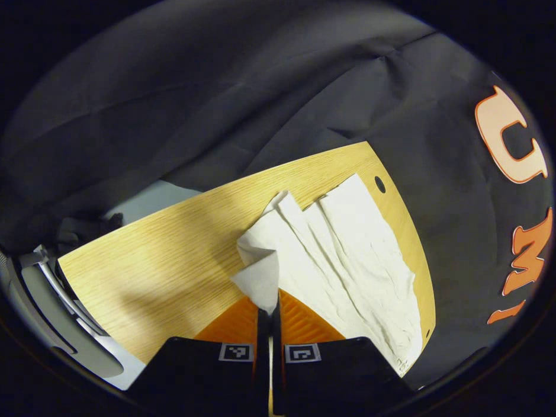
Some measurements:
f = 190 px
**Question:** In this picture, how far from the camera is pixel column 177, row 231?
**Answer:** 7.2 in

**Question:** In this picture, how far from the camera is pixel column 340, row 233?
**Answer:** 12.3 in

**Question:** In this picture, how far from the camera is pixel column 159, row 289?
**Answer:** 5.8 in

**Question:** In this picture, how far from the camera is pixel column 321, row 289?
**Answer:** 9.8 in

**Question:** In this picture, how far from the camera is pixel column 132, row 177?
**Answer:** 22.2 in

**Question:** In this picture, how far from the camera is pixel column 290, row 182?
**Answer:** 12.0 in

